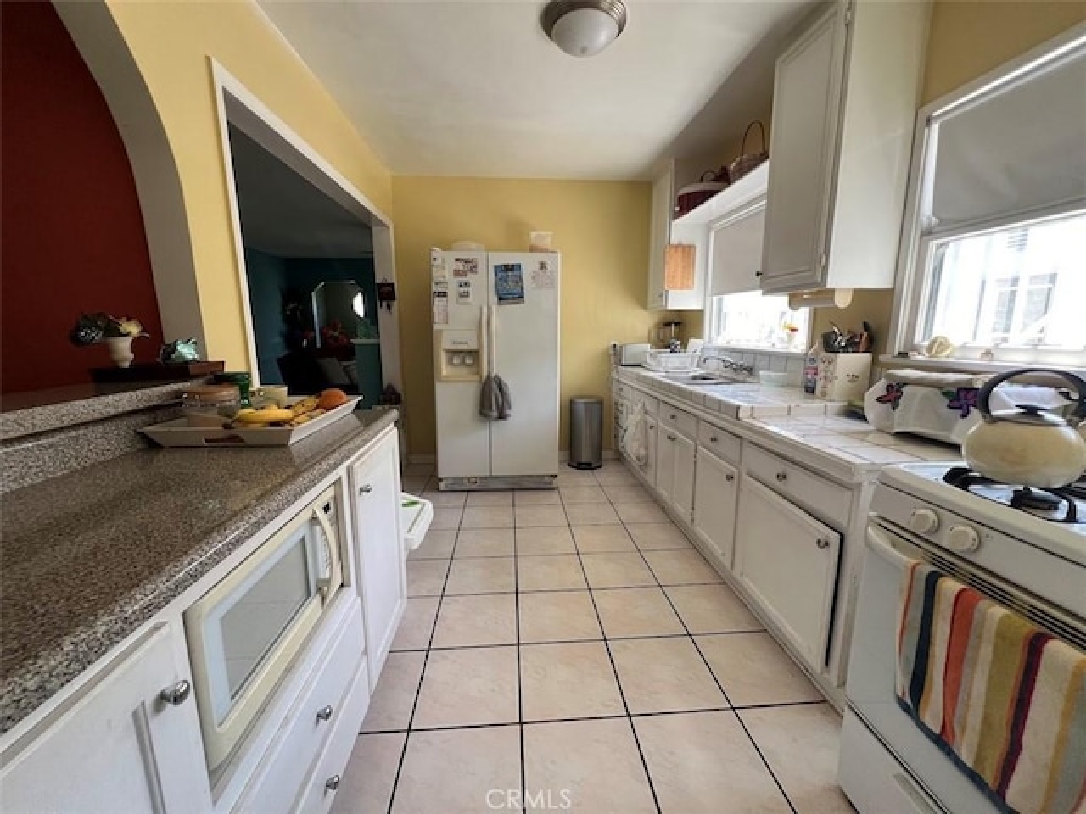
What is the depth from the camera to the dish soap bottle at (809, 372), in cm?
202.5
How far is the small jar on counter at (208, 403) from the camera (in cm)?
117.6
